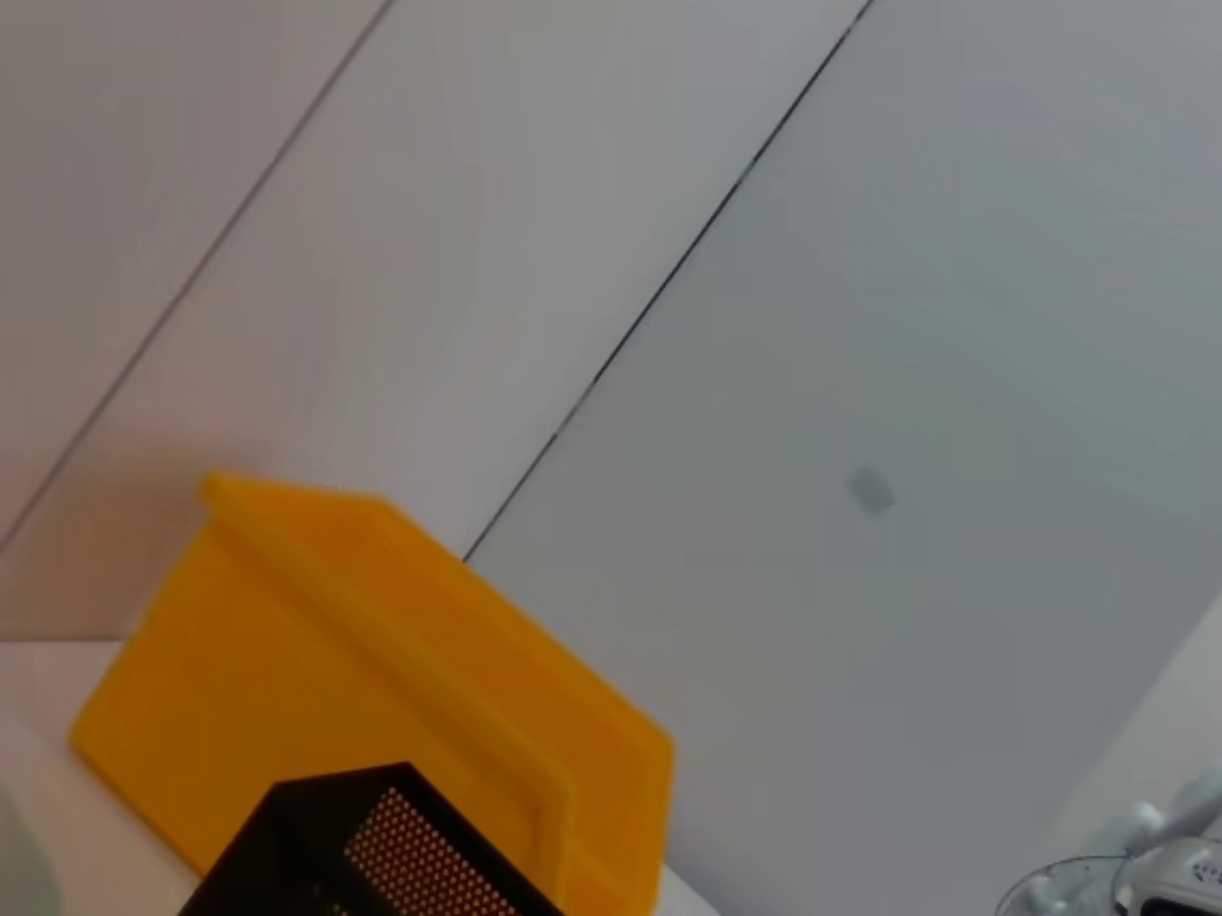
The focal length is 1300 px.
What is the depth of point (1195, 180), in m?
0.799
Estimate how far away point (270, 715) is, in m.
0.474
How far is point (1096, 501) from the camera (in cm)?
80.0
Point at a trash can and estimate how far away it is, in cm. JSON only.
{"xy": [362, 679], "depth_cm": 46.4}
